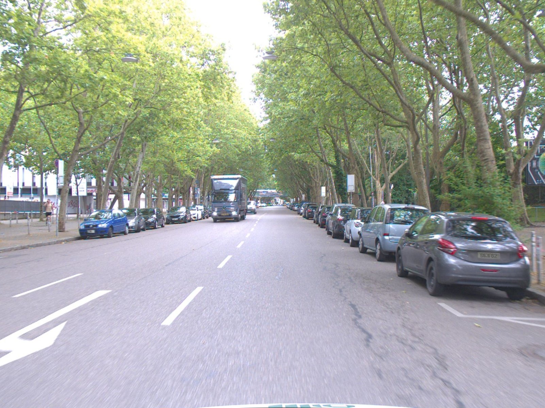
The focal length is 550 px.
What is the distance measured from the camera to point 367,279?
1148 cm

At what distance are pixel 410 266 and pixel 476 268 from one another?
8.33 ft

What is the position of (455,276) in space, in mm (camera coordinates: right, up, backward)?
(3115, -1173, -9318)

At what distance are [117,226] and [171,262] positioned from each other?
52.5 ft

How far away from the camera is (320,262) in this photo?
1442 centimetres

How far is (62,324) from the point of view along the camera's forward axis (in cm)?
690

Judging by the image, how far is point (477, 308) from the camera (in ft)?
27.9

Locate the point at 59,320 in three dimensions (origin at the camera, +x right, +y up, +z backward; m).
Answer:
(-2.71, -1.41, -7.07)

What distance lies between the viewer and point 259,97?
5266 cm

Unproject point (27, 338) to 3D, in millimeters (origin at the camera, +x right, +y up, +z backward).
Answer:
(-2732, -1432, -6181)

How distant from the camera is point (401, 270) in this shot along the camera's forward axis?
40.4 ft

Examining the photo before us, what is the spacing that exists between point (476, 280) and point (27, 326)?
692 centimetres

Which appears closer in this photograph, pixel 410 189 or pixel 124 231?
pixel 124 231

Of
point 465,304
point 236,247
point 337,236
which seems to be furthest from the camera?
point 337,236

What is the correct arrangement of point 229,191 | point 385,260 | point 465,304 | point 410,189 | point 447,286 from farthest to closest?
point 410,189 → point 229,191 → point 385,260 → point 447,286 → point 465,304

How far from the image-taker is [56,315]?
735 centimetres

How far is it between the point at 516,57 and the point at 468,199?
16.3 feet

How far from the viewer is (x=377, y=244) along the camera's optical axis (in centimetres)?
1612

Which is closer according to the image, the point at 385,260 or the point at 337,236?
the point at 385,260

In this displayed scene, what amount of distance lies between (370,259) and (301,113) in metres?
22.3

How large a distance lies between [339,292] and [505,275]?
282cm

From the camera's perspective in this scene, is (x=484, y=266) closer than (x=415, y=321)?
No

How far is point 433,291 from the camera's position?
32.3 ft
